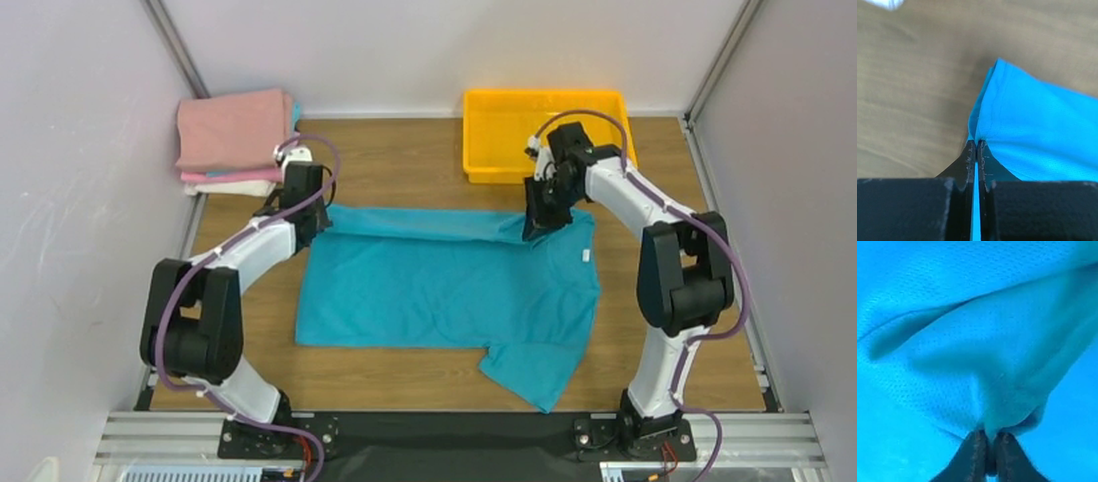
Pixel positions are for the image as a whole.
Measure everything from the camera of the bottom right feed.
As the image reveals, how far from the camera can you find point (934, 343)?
0.166m

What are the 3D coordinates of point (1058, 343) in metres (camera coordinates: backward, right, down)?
(-0.174, 0.029, -0.008)

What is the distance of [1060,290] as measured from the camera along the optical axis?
0.544 feet

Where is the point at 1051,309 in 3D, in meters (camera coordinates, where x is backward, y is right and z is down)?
(-0.168, 0.026, -0.019)

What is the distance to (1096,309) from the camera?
16.9cm

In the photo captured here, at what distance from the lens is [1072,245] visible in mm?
156

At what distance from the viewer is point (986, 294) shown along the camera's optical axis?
165 millimetres

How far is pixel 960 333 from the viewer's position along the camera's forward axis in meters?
0.165

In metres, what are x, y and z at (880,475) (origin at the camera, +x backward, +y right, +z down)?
(-0.307, -0.062, 0.070)

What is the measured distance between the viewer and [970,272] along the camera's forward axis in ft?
0.530

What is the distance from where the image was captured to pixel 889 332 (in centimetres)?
17.8

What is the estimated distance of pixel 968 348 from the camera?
16.5cm
